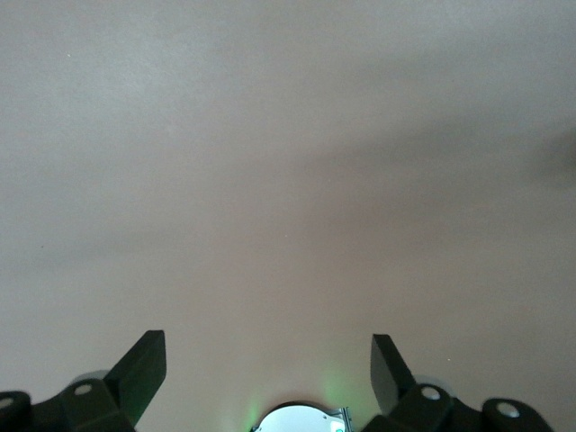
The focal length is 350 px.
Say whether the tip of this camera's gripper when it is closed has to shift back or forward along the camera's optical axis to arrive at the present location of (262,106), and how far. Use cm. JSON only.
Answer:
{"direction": "forward", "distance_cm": 27.7}

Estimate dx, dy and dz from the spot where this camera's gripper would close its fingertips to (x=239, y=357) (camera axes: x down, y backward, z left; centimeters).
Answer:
(17.8, -44.2, 7.8)

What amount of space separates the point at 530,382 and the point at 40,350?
2.907ft

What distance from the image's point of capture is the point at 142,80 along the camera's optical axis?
42.3 cm

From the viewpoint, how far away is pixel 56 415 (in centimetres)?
9.9

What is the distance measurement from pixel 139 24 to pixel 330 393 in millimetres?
655

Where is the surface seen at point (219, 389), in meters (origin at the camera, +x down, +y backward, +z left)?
(0.310, -0.634, 0.131)

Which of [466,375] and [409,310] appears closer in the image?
[409,310]

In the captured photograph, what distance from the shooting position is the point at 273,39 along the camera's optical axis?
0.41 meters

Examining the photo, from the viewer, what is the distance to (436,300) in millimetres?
573

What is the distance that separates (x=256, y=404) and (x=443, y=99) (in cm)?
60.3

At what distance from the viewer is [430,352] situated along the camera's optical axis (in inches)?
24.34

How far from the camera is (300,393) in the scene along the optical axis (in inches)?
25.47

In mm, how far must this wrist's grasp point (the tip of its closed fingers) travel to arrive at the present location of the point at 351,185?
355

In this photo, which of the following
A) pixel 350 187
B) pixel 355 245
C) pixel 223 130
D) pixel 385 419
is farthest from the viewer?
pixel 355 245

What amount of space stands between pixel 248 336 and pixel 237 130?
34.1 centimetres

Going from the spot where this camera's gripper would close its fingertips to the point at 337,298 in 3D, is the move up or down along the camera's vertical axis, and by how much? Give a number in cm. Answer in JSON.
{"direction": "down", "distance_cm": 6.4}

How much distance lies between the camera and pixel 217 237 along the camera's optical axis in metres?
0.51

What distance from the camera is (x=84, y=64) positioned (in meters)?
0.41

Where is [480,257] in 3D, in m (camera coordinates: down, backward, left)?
(0.059, -0.543, -0.297)

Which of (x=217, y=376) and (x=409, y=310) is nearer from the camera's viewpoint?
(x=409, y=310)

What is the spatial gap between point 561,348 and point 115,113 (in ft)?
2.70

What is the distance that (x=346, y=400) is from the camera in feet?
2.16

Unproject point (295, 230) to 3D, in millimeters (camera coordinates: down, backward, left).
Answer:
(16, -512, -7)

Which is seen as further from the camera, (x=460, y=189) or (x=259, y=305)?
(x=259, y=305)

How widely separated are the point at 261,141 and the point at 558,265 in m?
0.51

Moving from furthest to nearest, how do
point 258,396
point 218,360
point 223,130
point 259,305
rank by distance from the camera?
point 258,396
point 218,360
point 259,305
point 223,130
